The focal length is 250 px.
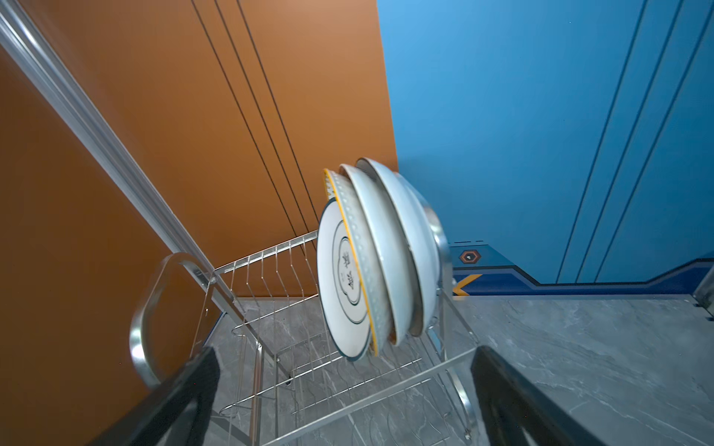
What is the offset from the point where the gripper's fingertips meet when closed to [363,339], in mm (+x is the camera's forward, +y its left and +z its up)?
(173, -17, -73)

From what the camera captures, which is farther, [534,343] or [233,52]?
[534,343]

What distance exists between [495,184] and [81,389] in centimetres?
88.4

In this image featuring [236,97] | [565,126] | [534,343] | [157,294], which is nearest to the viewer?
[157,294]

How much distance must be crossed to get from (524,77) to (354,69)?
10.03 inches

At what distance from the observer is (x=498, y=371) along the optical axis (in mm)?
81

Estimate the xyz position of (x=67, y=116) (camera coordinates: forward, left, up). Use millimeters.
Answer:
(501, 562, 185)

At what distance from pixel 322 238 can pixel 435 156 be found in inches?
10.07

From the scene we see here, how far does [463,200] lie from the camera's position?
0.505 metres

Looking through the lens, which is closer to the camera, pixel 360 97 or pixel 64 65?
pixel 360 97

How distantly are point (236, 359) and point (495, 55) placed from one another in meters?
0.814

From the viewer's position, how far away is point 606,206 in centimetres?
46.1

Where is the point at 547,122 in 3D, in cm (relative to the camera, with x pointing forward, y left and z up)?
(40.1, -32.0, 14.1)

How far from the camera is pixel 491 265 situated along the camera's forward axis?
0.588 metres

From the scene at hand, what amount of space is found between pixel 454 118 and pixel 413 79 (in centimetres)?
9.1

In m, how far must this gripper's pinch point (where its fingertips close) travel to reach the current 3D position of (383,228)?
0.131

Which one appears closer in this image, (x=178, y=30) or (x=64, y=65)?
(x=178, y=30)

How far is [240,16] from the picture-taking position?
390 mm

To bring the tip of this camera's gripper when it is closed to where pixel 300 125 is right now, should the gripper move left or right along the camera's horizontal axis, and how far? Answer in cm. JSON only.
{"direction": "left", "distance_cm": 8.9}

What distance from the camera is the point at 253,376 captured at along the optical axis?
609 mm

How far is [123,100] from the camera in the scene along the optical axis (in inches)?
19.97

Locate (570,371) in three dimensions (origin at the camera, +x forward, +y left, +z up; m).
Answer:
(0.465, -0.413, -0.270)

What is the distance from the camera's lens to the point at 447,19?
0.350m

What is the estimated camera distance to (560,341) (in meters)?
0.505

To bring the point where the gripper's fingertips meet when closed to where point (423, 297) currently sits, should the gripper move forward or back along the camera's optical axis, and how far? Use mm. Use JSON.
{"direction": "forward", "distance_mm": 121}

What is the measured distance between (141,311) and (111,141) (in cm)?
49.4

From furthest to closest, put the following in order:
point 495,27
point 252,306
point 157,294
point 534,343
point 252,306, point 534,343, point 495,27, point 157,294
